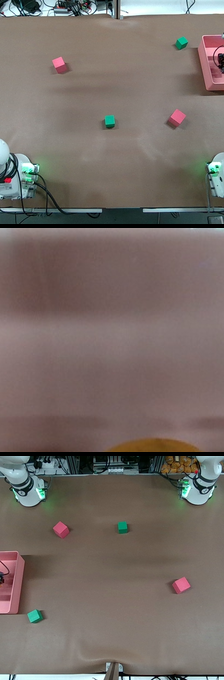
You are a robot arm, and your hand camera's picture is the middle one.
Prompt: If I'm looking through this camera, how far away is the spot at pixel (99,296)? Use a full sentence.
Response: The distance from the camera to the spot at pixel (99,296) comes out to 167 mm.

Prompt: If I'm looking through this camera, how far away is the spot at pixel (81,339)? Use a full sentence.
Response: The distance from the camera to the spot at pixel (81,339) comes out to 173 mm.

Prompt: If I'm looking through this camera, how far away is the spot at pixel (20,281)? Use a full sentence.
Response: The distance from the camera to the spot at pixel (20,281) comes out to 174 mm.

Prompt: If I'm looking through this camera, how far away is the spot at pixel (12,406)? Use a full sentence.
Response: The distance from the camera to the spot at pixel (12,406) comes out to 190 mm.

Prompt: If I'm looking through this camera, how far away is the spot at pixel (69,447)? Use a full sentence.
Response: The distance from the camera to the spot at pixel (69,447) comes out to 189 mm.

